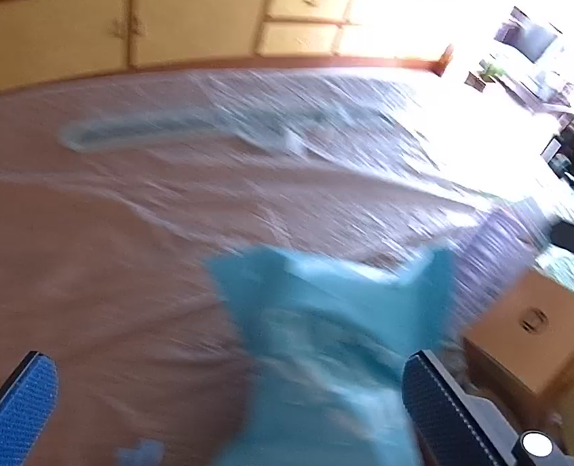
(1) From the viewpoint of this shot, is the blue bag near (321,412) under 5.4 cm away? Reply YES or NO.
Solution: NO
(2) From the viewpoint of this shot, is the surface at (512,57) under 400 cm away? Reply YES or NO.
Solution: YES
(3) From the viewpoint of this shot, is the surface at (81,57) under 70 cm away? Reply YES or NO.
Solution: NO
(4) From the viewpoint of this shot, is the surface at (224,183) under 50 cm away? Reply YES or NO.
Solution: YES
